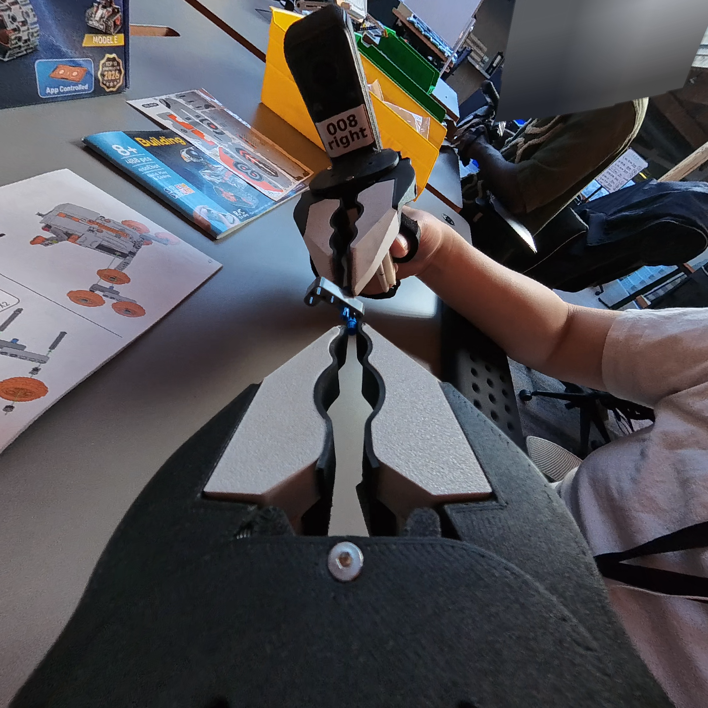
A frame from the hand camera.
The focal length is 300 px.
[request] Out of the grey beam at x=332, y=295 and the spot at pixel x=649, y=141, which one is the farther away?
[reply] spot at pixel x=649, y=141
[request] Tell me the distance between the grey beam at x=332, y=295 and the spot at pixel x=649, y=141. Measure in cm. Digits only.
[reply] 749.6
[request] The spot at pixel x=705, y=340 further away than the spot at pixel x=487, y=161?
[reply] nope
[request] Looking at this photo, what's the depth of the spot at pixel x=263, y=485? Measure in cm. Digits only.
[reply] 6.6
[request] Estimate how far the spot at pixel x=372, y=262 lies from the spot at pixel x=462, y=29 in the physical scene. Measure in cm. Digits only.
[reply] 403.1
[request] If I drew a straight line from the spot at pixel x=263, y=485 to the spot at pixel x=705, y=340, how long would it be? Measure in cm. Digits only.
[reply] 41.2
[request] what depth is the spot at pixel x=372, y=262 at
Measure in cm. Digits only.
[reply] 16.6
